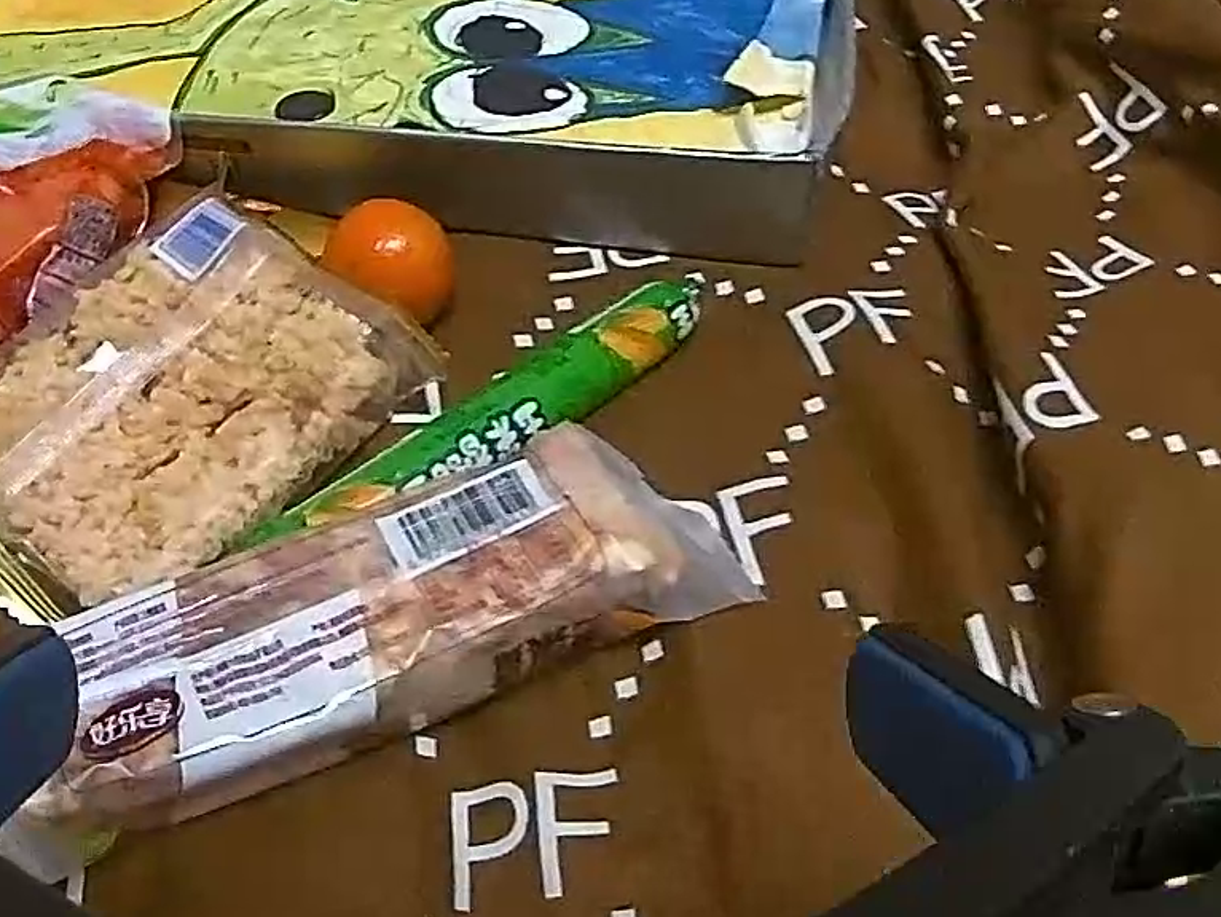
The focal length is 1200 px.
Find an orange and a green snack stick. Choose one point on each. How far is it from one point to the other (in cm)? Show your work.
Orange: pixel (381, 246), depth ≈ 29.6 cm
Green snack stick: pixel (593, 361), depth ≈ 27.5 cm
Gap across the image ≈ 5.8 cm
Depth gap = 29.6 - 27.5 = 2.1 cm
Distance = √(gap across the image² + depth gap²) = √(5.8² + 2.1²) = 6.2 cm
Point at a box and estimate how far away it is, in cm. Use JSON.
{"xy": [488, 15], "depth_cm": 42.3}
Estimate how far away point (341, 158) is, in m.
0.324
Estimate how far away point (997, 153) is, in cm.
33.5
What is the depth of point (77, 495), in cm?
24.9
